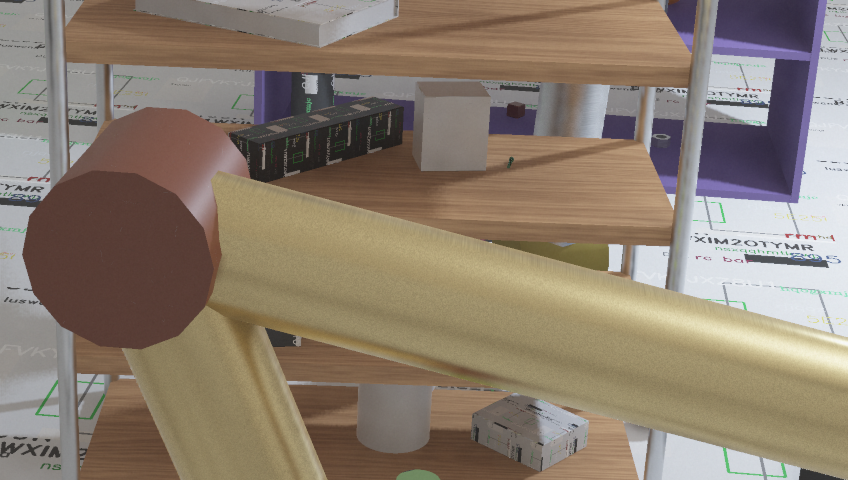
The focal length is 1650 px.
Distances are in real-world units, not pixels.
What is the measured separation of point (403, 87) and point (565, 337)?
1936mm

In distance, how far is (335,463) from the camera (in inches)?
61.29

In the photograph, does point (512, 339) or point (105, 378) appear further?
point (105, 378)

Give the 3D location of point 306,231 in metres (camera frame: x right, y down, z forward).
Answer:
(-0.060, -0.004, 0.849)

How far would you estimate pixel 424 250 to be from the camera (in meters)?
0.856

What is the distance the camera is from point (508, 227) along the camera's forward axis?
1392 mm

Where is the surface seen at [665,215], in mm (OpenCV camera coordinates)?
(207, -21, 1421)

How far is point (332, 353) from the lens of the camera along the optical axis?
1.457 meters

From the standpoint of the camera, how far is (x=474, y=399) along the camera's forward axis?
1691 millimetres

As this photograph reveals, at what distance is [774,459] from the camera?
0.877 m

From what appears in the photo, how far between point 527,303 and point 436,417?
815 mm

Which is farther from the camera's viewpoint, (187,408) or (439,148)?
(439,148)

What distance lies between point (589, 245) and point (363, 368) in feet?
1.318

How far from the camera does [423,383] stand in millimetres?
1445

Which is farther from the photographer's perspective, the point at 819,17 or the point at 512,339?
the point at 819,17

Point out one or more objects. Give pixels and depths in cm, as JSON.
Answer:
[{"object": "box", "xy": [319, 138], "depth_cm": 147.9}]

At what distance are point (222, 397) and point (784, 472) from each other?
2.905ft

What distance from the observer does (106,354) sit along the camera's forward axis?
56.44 inches
